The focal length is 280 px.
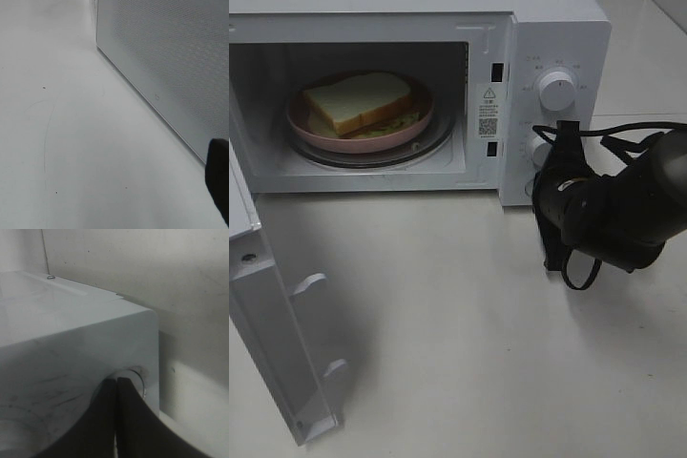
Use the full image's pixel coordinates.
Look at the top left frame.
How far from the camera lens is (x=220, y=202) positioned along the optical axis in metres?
0.118

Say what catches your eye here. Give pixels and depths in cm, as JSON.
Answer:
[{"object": "swung-out door", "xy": [186, 59], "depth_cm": 35.3}]

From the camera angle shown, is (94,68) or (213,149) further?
(94,68)

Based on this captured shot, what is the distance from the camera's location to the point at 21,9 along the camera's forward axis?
624 millimetres

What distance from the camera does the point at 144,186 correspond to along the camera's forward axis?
0.387 metres

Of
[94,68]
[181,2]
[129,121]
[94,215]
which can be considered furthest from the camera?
[94,68]

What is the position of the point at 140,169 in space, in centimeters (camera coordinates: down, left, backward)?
(7.6, -3.6, -40.2)

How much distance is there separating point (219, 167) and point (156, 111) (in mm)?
353

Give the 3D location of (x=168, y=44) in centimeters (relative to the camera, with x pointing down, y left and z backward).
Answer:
(-9.1, -7.0, -37.1)

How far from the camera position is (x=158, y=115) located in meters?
0.462

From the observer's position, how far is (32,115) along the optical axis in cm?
44.4

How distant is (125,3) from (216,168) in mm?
352

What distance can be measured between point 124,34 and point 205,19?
0.166 m

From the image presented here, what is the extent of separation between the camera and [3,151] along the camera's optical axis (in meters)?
0.402

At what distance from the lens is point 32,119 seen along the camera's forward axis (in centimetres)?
44.0

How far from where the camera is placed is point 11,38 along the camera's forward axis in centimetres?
55.9

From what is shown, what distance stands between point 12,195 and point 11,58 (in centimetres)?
27.0

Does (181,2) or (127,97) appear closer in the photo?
(181,2)
